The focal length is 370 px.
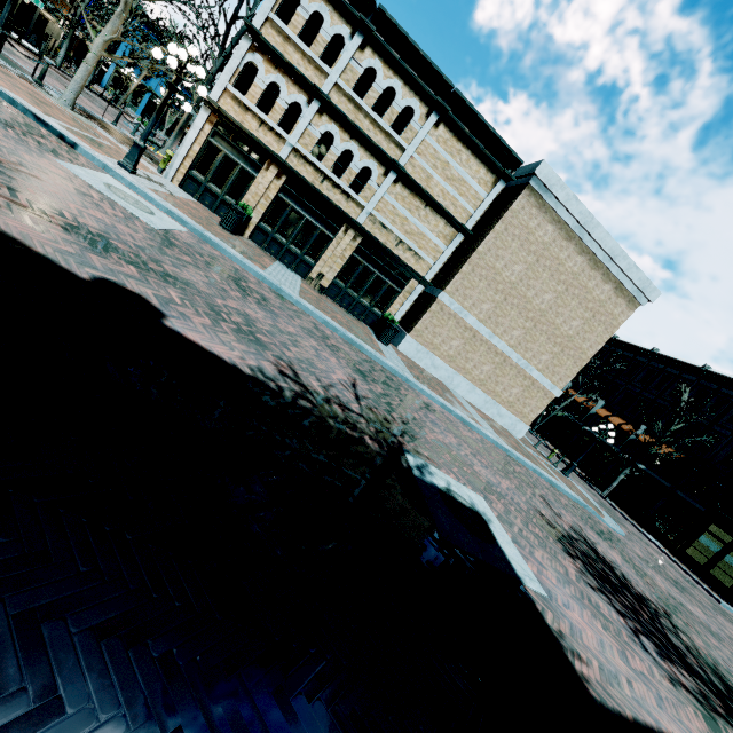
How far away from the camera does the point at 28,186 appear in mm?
5137

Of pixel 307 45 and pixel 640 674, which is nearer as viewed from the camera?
pixel 640 674

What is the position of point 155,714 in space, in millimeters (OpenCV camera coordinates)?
(-853, 1403, 1479)

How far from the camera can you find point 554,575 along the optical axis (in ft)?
19.6

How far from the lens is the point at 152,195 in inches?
384

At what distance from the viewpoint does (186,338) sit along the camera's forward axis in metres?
4.41

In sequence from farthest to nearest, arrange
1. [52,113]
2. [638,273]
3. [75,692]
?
[638,273] > [52,113] > [75,692]

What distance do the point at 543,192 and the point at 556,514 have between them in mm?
13848

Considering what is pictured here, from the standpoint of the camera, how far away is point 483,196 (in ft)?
53.6

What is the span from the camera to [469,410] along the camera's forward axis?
52.7 feet

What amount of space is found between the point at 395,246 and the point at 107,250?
12991 millimetres

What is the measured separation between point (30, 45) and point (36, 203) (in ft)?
121

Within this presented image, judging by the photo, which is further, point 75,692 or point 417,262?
point 417,262

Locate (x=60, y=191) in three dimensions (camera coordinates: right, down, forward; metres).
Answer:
(-4.84, -2.76, 5.79)

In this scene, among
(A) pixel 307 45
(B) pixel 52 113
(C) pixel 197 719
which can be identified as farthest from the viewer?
(A) pixel 307 45

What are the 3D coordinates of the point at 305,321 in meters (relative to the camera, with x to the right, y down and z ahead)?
(-1.64, -1.21, 9.82)

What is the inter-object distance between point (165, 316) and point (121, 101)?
156 ft

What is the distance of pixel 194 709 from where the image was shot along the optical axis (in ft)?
5.16

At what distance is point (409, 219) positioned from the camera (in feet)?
53.1

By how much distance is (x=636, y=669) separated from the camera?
499 cm

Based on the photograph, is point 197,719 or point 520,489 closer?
point 197,719

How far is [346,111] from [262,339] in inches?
500

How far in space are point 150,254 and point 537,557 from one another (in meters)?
8.24
